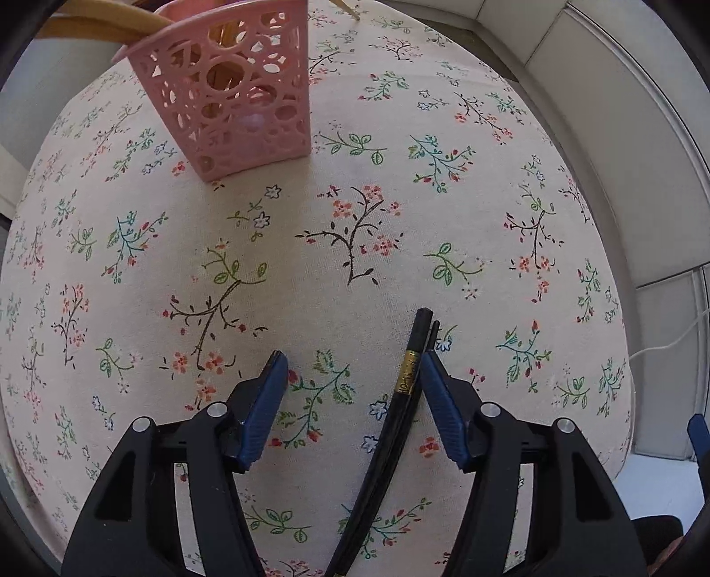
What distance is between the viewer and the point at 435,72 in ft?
0.59

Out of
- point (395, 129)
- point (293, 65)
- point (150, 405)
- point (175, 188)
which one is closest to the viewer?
point (293, 65)

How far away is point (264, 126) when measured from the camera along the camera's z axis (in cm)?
11.0

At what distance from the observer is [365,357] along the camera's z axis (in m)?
0.12

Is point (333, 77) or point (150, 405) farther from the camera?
point (333, 77)

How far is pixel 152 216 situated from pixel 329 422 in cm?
15.3

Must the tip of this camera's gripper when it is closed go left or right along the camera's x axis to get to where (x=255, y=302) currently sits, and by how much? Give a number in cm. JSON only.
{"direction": "left", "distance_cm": 4.8}

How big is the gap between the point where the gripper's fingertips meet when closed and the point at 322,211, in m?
0.08

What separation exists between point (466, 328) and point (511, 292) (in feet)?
0.13

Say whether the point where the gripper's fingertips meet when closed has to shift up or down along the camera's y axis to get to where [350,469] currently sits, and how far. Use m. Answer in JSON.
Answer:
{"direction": "down", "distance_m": 0.052}

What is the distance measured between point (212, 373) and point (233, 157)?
0.11 metres

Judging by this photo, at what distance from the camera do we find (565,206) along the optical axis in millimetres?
163

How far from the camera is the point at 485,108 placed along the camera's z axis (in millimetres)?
176

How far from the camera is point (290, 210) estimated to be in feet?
0.45

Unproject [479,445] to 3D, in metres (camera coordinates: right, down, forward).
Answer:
(0.036, 0.045, 0.065)

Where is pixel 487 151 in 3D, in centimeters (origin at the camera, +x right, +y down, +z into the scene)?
(9.5, -10.0, 16.2)

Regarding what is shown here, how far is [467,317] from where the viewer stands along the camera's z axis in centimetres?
13.5

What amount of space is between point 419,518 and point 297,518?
0.216 ft

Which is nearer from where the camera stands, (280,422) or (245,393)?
(245,393)

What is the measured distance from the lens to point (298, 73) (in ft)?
0.28

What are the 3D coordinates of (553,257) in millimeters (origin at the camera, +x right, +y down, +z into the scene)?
(135, -23, 151)

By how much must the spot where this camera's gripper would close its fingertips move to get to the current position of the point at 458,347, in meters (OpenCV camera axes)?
(0.052, -0.006, 0.000)

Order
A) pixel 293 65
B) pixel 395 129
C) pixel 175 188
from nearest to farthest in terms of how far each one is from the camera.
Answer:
pixel 293 65
pixel 175 188
pixel 395 129

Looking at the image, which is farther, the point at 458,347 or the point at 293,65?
the point at 458,347

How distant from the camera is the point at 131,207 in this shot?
12.7 cm

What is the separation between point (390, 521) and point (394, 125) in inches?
9.40

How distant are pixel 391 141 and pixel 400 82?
0.249 feet
